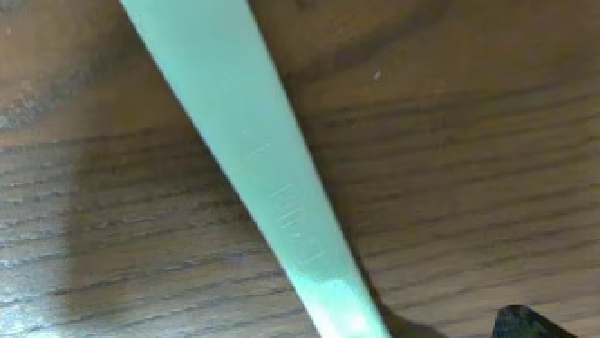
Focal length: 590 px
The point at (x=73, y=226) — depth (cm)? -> That's 11.8 cm.
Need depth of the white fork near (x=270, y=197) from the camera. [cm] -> Maybe 11.9 cm.
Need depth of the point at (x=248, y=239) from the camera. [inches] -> I'd say 4.8 in.
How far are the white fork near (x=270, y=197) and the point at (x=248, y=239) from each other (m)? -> Around 0.010 m.
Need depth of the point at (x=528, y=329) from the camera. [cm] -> I'd say 9.1 cm.
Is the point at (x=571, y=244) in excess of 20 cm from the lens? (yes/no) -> no
